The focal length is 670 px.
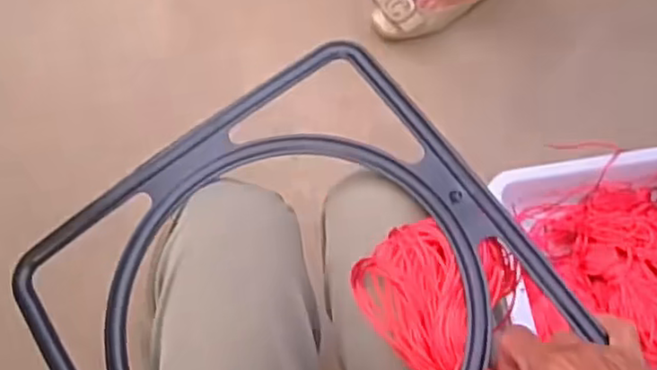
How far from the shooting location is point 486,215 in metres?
0.470

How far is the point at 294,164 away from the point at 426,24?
0.307m

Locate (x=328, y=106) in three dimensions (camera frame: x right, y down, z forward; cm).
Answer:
(0.1, -11.0, 97.3)

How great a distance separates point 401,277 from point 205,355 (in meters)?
0.147

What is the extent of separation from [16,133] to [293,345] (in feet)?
2.344

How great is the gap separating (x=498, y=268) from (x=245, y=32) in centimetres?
70.2

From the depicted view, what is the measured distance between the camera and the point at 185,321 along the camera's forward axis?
0.466 m

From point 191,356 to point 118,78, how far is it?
0.670m

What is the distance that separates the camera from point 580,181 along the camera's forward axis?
2.882 ft

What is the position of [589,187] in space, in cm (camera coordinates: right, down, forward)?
(34.7, 0.5, 89.4)

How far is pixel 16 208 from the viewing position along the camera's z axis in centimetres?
101.1

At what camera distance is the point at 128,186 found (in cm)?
51.9

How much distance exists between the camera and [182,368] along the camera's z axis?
461 millimetres

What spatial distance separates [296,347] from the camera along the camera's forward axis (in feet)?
1.571

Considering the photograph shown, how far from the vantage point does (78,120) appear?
40.38 inches

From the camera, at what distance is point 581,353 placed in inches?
15.12

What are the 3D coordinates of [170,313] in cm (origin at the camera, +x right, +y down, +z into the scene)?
(-11.4, 9.3, 47.9)
